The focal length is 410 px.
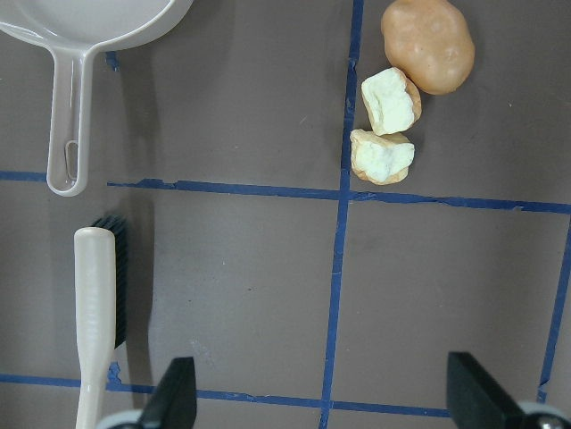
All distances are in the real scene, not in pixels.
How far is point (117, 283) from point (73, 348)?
0.114 metres

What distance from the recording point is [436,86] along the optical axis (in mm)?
363

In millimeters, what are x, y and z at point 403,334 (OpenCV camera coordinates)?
(126, 131, 452)

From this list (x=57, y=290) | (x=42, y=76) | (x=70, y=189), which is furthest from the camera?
(x=57, y=290)

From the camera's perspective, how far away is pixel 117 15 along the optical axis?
1.347ft

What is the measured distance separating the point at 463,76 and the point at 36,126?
42.4cm

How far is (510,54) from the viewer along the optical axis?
1.308 feet

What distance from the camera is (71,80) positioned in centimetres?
35.8

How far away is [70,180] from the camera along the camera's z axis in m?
0.356

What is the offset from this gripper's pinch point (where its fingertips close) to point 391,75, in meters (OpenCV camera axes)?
(0.079, -0.180, 0.205)

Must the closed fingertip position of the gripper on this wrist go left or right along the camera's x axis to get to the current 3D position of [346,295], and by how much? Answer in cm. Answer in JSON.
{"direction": "right", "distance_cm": 5.2}

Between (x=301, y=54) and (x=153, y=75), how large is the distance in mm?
150

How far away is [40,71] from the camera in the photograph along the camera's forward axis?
1.397ft

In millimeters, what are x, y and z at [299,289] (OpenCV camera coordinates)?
(13, 81, 449)

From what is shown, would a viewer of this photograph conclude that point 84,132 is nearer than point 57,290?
Yes

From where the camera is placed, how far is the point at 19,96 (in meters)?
0.431

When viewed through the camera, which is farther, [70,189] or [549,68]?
[549,68]

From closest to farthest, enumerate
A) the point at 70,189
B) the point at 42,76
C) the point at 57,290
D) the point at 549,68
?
the point at 70,189 → the point at 549,68 → the point at 42,76 → the point at 57,290

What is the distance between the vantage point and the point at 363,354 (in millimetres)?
458

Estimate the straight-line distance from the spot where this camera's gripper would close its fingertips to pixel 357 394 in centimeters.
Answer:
34.5

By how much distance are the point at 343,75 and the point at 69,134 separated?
259 mm

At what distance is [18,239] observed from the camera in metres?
0.456

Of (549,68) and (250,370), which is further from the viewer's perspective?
(250,370)

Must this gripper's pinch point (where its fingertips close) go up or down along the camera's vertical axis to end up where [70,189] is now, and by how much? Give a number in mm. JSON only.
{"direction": "up", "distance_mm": 78}

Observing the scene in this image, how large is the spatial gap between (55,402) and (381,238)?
16.69 inches

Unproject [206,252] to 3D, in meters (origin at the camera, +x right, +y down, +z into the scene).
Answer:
(-0.087, 0.041, 0.447)

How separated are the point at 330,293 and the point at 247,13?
0.973 ft
